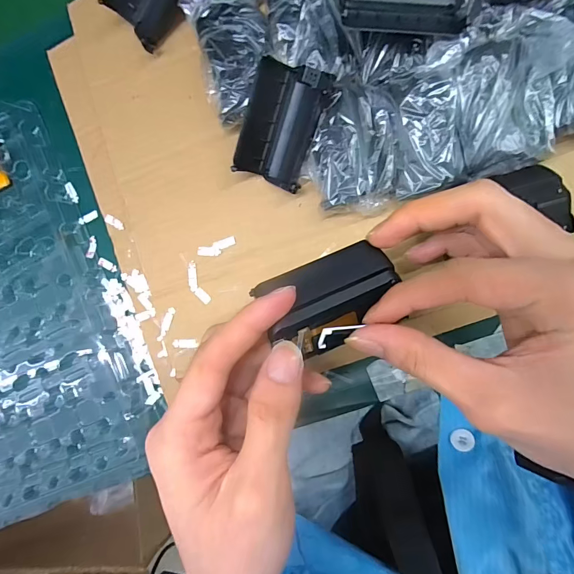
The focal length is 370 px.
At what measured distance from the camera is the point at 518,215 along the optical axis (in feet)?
0.501

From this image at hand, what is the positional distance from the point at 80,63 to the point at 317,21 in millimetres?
183

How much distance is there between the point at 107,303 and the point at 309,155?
0.188m

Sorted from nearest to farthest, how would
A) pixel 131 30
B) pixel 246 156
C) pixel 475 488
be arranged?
pixel 246 156, pixel 131 30, pixel 475 488

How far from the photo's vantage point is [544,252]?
148 millimetres

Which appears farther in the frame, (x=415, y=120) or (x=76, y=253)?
(x=76, y=253)

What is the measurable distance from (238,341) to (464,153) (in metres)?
0.178

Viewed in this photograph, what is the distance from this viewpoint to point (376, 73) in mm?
230

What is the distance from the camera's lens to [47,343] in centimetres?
29.6

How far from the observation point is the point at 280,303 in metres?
0.161

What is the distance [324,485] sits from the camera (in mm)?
364

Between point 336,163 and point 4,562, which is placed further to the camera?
point 4,562

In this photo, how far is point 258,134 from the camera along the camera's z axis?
24.4 centimetres

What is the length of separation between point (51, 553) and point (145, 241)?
2.495ft

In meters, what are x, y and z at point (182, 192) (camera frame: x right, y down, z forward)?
(-0.076, -0.069, 0.274)

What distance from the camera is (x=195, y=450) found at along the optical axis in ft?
0.517

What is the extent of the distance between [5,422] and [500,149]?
40.4 centimetres

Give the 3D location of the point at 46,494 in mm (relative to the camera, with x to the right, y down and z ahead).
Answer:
(-182, 157, 283)

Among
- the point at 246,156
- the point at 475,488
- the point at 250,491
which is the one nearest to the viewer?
the point at 250,491

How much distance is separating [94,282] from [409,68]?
0.263 metres

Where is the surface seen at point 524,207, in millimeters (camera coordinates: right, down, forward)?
(98, -33, 154)

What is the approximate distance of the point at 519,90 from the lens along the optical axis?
0.691 ft
